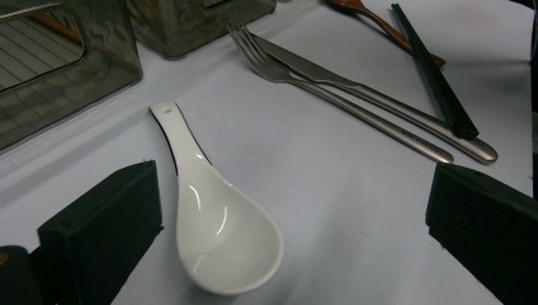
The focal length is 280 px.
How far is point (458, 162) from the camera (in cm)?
18.8
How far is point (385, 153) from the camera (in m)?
0.185
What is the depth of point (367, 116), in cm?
20.0
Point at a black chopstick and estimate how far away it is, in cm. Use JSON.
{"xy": [463, 130], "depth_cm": 19.3}
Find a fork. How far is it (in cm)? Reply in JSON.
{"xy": [268, 67], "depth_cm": 22.5}
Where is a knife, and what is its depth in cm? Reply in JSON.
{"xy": [475, 148], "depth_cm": 19.2}
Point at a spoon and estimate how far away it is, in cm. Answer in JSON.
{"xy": [230, 244], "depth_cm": 12.0}
